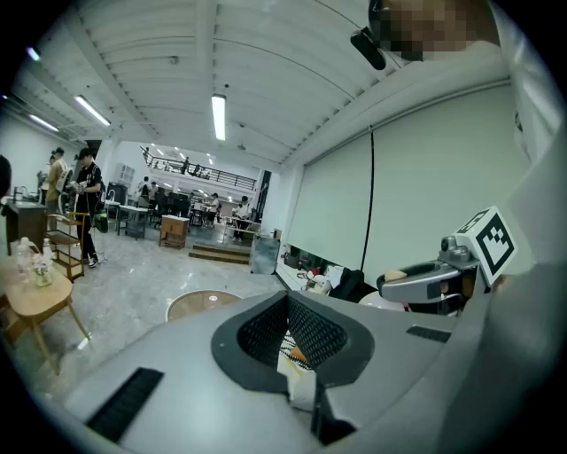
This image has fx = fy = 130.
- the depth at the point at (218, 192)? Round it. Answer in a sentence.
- The distance from the camera to the point at (218, 192) is 472 centimeters.
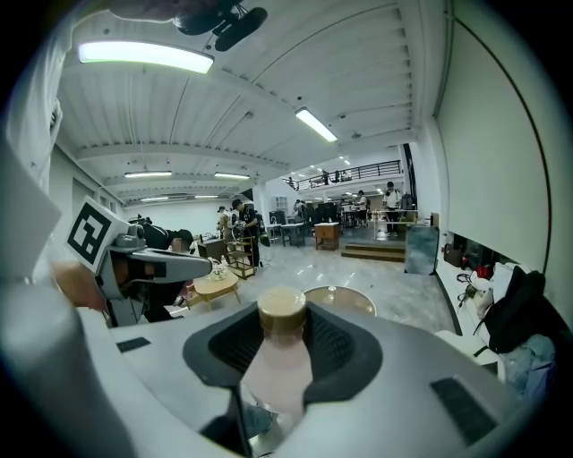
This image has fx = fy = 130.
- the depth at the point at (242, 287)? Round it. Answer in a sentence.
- The distance from the camera to the point at (242, 287) is 210 centimeters.
